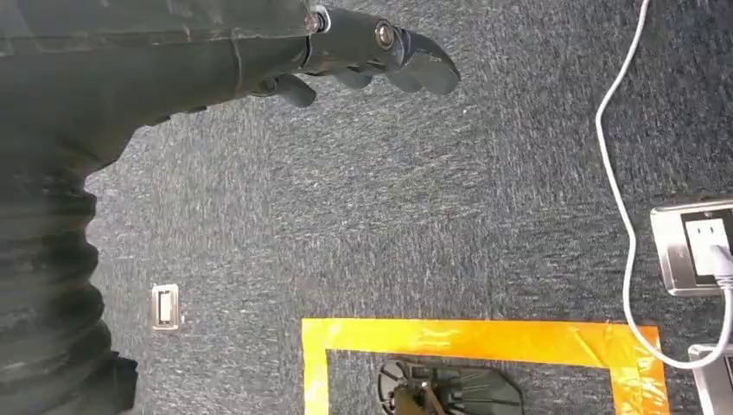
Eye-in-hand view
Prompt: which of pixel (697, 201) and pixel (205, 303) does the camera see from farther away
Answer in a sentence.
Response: Pixel (205, 303) is the more distant one.

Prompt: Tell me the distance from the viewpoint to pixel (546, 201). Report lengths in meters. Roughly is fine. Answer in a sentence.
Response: It's roughly 0.55 meters from the lens.

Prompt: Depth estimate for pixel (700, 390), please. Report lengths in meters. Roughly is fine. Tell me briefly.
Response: About 0.44 meters from the camera.

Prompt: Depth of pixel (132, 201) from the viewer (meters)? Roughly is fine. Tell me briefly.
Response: About 1.10 meters.

